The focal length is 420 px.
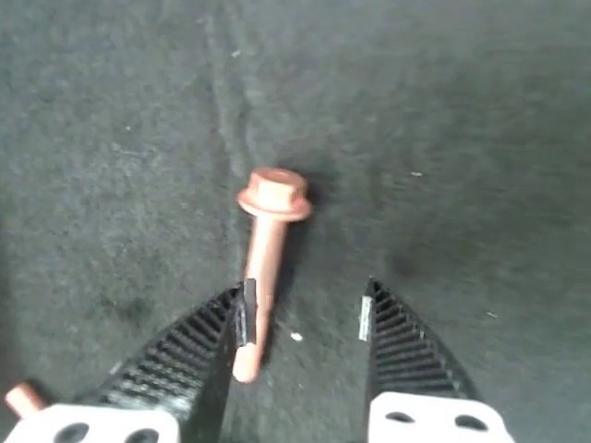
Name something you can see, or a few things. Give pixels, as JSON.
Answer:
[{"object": "bolt", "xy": [266, 250]}]

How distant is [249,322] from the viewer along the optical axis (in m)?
0.119

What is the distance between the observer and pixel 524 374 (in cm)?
16.1

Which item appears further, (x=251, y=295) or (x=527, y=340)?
(x=527, y=340)

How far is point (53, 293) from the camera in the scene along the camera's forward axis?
0.187 meters

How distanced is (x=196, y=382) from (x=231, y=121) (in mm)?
97

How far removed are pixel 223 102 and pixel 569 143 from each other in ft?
0.379

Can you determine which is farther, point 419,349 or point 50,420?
point 419,349

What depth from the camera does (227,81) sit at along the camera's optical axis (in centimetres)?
14.8

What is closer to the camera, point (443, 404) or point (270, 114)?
point (443, 404)

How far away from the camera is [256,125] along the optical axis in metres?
0.151

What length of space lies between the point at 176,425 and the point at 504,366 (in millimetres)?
138

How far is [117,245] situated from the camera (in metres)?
0.175

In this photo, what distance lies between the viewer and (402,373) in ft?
0.296

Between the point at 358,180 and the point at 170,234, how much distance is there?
7.9 cm

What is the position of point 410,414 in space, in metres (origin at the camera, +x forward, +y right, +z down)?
(0.077, 0.023, 0.036)

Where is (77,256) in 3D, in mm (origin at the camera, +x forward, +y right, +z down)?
(179, -89, 17)

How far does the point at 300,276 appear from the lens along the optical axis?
0.530ft
